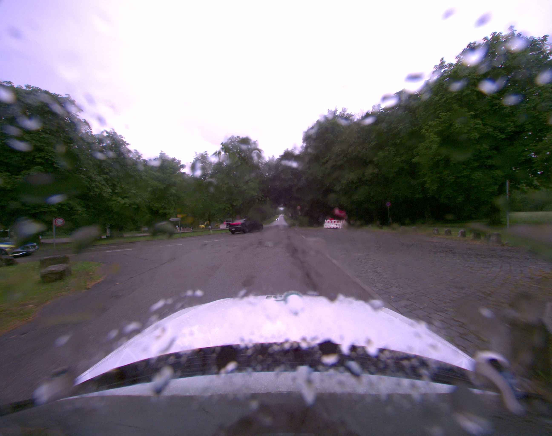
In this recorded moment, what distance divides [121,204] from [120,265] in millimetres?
20504

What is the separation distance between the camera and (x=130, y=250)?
13425mm

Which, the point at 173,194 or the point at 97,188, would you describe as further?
the point at 173,194

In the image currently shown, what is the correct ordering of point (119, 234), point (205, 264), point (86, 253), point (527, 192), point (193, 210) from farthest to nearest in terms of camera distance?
point (193, 210), point (119, 234), point (527, 192), point (86, 253), point (205, 264)

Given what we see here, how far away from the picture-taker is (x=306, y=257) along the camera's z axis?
739cm

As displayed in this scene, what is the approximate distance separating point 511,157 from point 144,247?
1190 inches

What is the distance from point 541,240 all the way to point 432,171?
11632 mm

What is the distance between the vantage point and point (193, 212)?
37.2 metres

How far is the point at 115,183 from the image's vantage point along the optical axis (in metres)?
26.9

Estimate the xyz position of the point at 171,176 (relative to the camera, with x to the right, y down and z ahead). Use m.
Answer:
(-16.10, -5.92, 30.79)

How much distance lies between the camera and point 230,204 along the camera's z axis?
3754cm

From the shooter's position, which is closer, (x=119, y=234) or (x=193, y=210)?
(x=119, y=234)

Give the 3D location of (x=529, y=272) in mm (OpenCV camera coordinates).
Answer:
(6063, 1337, 5018)

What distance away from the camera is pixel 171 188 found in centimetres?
3064

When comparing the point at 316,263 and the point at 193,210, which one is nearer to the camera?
the point at 316,263

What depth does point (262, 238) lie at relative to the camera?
47.7 ft

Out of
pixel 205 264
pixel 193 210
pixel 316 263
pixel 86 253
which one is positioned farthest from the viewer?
pixel 193 210

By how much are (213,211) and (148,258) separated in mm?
25585

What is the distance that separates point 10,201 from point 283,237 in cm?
2339

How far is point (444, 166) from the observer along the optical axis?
65.1 feet

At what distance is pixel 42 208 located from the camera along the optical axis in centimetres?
1857

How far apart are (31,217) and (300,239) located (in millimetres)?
24415

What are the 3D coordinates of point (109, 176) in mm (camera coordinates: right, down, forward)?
(-22572, -5291, 27441)
